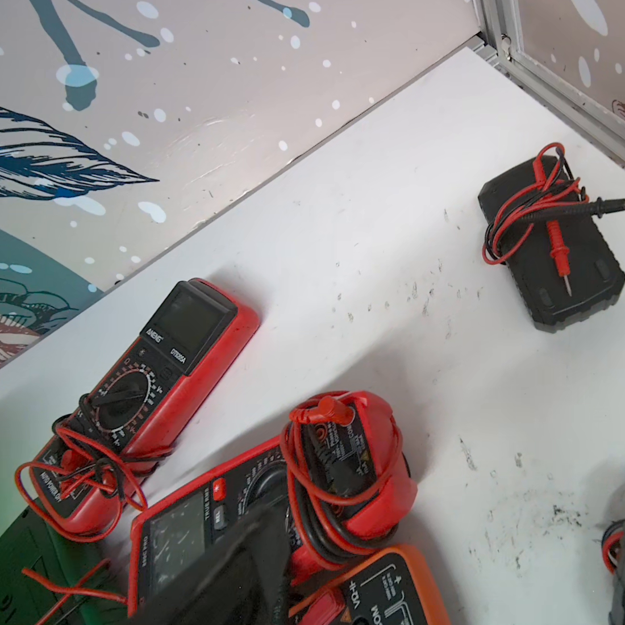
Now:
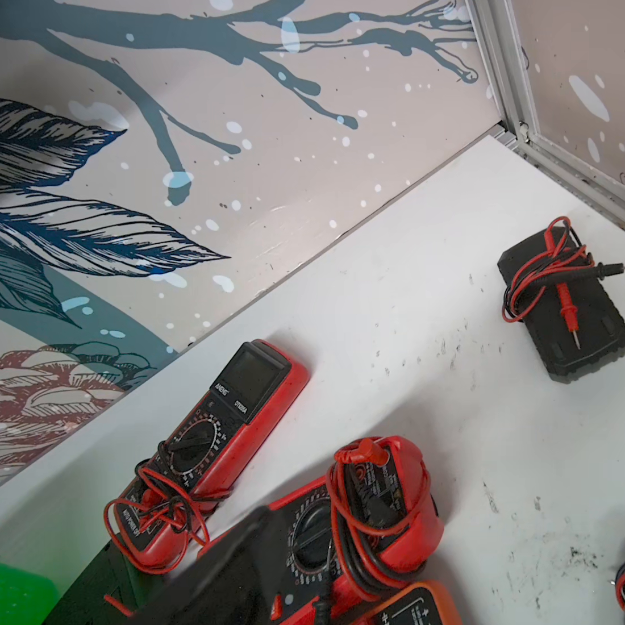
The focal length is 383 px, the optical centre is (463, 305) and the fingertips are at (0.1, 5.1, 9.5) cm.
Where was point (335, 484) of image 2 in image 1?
[291, 446]
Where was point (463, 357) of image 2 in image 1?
[438, 302]
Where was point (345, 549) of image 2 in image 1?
[305, 518]
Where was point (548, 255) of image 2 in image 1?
[537, 188]
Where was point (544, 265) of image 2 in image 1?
[532, 199]
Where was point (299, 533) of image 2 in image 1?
[251, 500]
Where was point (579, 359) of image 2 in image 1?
[570, 307]
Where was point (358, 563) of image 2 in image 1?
[320, 533]
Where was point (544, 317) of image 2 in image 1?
[531, 259]
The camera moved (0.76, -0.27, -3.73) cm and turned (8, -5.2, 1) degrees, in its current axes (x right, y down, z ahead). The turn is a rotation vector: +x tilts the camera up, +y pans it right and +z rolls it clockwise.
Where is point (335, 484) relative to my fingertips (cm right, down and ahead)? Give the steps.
In image 1: (291, 446)
Lens distortion: small, but non-square pixels can throw off triangulation
Estimated depth: about 24.8 cm
Right of the camera: about -8.4 cm
Down from the camera: about 10.8 cm
Offset = (right, down, depth) - fingertips = (-8.4, 10.8, 24.8) - (0.1, 5.1, 9.5) = (-8.5, 5.7, 15.3) cm
Between the fingers? no
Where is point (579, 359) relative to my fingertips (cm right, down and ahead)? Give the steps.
In image 1: (570, 307)
Lens distortion: small
Corrected for the turn = (570, 307) rotated by (-8, 5.2, -1) degrees = (610, 360)
Disparity in x = 610 - 579 = 31 px
Pixels from centre = 610 - 463 = 147 px
Depth = (focal length * move right - pixels from centre * move ahead) / disparity = (383 * 0.76 - 147 * (-3.73)) / 31 = (291.08 - (-548.31)) / 31 = 839.39 / 31 = 27.1 cm
Right of the camera: about 8.2 cm
Down from the camera: about 3.5 cm
Offset = (right, down, depth) - fingertips = (8.2, 3.5, 27.1) - (0.1, 5.1, 9.5) = (8.1, -1.6, 17.6) cm
Between the fingers? no
